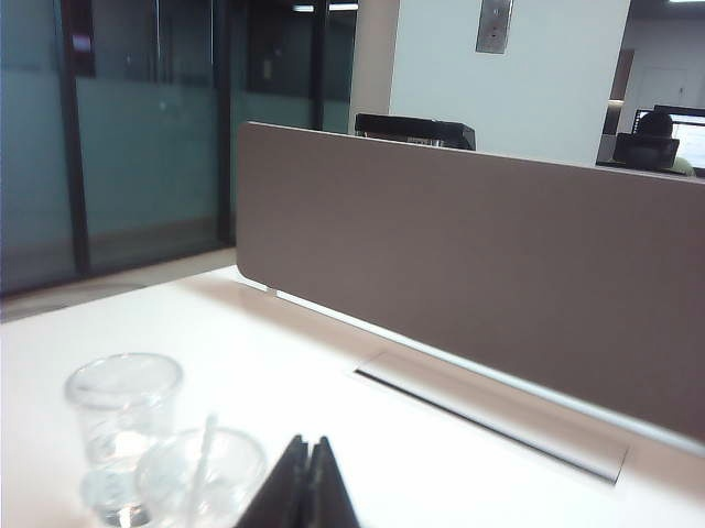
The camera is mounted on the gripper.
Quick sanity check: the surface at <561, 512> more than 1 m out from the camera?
No.
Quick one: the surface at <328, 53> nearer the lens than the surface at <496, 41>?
No.
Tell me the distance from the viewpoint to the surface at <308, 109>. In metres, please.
Roughly 3.87 m.
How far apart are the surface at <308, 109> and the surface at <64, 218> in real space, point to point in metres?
Roughly 1.90 m.
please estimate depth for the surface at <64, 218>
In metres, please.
Roughly 2.76 m.
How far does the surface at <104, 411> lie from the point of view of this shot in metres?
Roughly 0.41 m.
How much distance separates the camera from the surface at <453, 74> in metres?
Roughly 2.06 m.
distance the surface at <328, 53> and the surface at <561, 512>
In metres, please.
Roughly 3.67 m.
